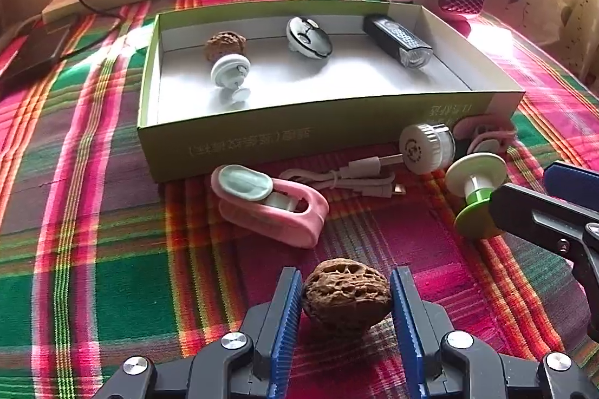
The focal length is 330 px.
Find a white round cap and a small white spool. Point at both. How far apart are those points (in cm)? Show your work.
White round cap: pixel (426, 148), depth ≈ 16.3 cm
Small white spool: pixel (231, 73), depth ≈ 18.5 cm
Offset in the image plane ≈ 12.0 cm
Depth offset = 18.5 - 16.3 = 2.2 cm
Total distance = √(offset in the image plane² + depth offset²) = √(12.0² + 2.2²) = 12.2 cm
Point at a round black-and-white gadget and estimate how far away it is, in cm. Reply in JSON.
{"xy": [310, 38], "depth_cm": 22.9}
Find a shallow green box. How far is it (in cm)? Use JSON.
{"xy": [323, 141], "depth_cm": 16.8}
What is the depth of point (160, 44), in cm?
20.7
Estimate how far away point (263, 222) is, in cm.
13.2
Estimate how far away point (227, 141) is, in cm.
14.2
